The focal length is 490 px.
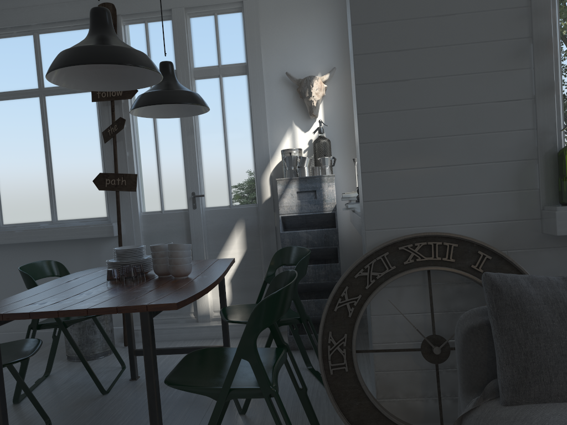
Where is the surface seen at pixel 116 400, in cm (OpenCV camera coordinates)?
(-120, 128, 352)

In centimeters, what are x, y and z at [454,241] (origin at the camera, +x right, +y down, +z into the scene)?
(84, 10, 242)

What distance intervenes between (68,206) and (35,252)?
0.60 m

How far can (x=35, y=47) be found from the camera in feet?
16.7

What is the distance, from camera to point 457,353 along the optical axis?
2.06 m

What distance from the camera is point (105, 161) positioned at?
16.5 feet

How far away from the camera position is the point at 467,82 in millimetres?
2432

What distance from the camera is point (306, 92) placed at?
467 cm

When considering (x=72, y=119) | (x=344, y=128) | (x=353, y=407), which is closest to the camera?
(x=353, y=407)

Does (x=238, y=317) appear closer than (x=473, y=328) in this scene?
No

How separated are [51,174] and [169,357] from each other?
2366 millimetres

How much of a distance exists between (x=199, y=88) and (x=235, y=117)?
466 millimetres

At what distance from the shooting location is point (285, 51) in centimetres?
482

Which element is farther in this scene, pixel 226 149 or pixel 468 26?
pixel 226 149

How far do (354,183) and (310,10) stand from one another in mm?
1736

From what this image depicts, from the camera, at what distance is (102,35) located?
278 centimetres

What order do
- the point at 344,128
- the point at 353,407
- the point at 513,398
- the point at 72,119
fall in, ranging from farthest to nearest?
the point at 72,119, the point at 344,128, the point at 353,407, the point at 513,398

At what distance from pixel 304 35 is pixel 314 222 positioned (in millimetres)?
1873

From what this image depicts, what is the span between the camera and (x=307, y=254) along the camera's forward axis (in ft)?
11.1

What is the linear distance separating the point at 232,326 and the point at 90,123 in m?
2.57

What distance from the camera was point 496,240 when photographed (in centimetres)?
246

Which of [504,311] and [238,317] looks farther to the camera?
[238,317]

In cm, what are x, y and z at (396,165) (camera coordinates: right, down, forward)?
(57, -28, 249)
